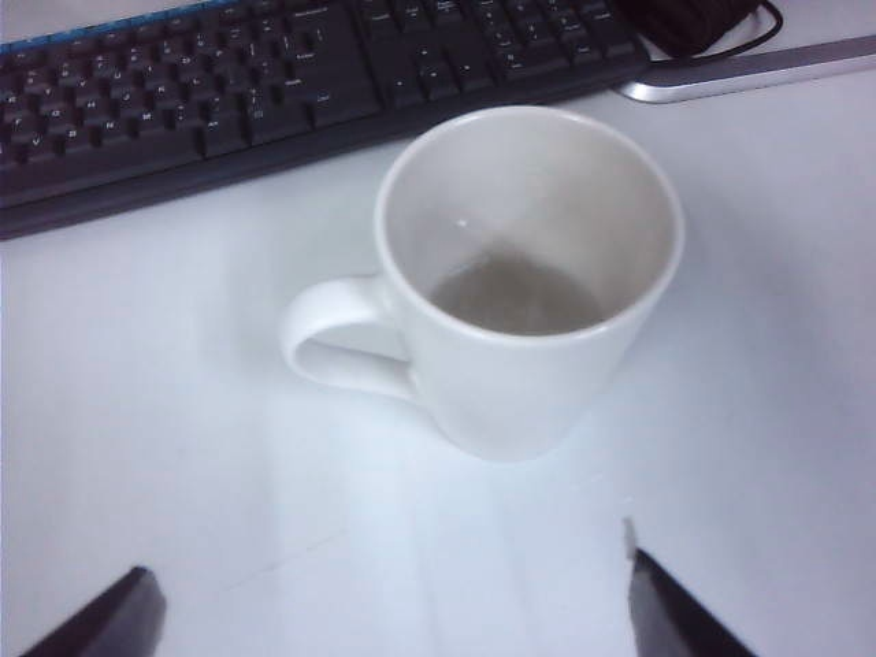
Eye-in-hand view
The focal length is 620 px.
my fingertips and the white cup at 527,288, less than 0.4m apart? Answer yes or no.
yes
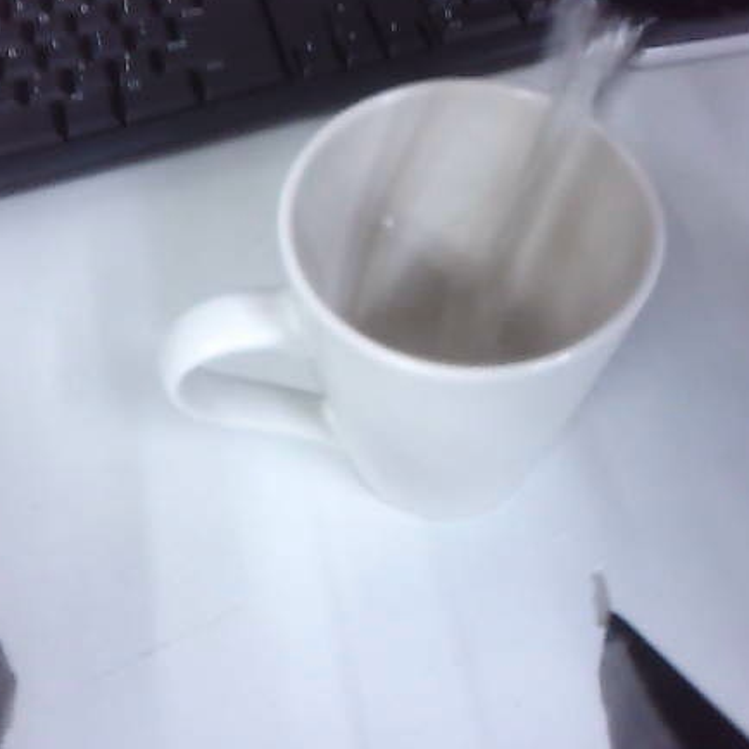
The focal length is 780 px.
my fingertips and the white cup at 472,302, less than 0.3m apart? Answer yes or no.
yes
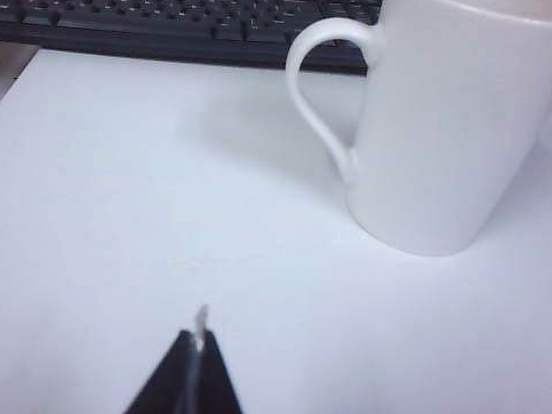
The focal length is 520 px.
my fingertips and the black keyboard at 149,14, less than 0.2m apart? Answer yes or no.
no
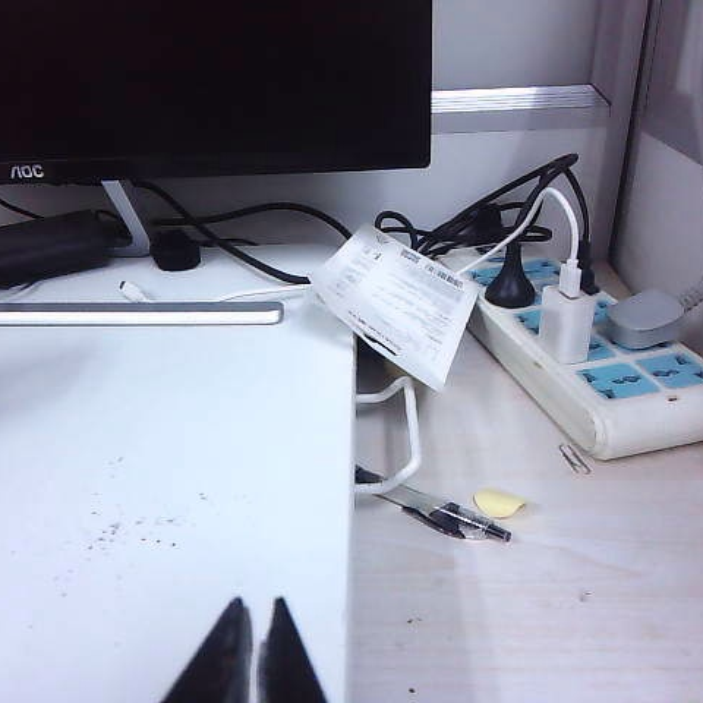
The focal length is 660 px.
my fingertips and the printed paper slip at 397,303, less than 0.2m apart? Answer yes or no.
no
